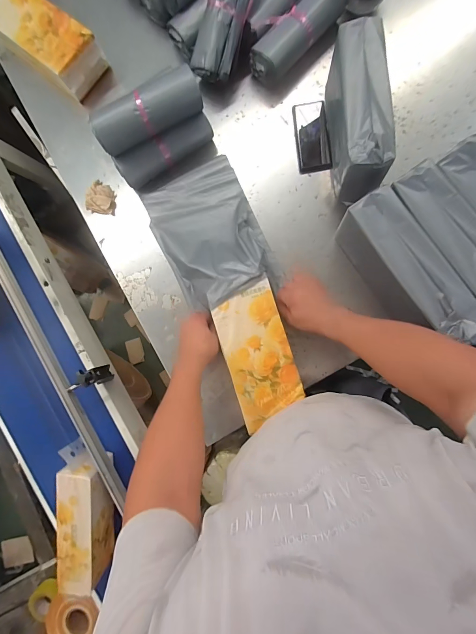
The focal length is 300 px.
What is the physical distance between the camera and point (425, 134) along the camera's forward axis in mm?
708

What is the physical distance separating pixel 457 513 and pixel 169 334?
0.616 metres

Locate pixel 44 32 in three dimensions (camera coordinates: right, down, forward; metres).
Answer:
(-0.473, -0.696, 0.742)

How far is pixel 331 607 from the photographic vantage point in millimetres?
175

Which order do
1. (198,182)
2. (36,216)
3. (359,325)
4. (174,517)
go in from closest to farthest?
(174,517), (359,325), (198,182), (36,216)

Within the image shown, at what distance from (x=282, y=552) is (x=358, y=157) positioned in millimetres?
621

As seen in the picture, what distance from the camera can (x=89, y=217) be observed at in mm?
789

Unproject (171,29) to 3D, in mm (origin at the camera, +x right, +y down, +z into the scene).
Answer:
(-164, -706, 745)

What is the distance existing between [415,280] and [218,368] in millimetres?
444

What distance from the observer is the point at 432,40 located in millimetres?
750

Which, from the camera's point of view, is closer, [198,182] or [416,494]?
[416,494]

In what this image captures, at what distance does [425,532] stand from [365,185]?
64.1cm

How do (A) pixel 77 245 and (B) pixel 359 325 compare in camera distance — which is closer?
(B) pixel 359 325

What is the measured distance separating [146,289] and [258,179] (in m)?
0.381

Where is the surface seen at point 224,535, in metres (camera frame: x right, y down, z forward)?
(-0.012, 0.186, 0.258)

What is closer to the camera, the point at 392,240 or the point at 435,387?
the point at 435,387

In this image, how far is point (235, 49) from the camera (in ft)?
2.337

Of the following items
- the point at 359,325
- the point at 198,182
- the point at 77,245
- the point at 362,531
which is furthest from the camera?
the point at 77,245

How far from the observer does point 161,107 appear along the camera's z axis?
0.643 m

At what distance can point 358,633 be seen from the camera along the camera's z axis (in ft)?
0.524

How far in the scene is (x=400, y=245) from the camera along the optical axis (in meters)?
0.555

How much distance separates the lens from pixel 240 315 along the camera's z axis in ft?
2.000

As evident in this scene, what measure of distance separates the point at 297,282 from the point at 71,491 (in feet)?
2.540
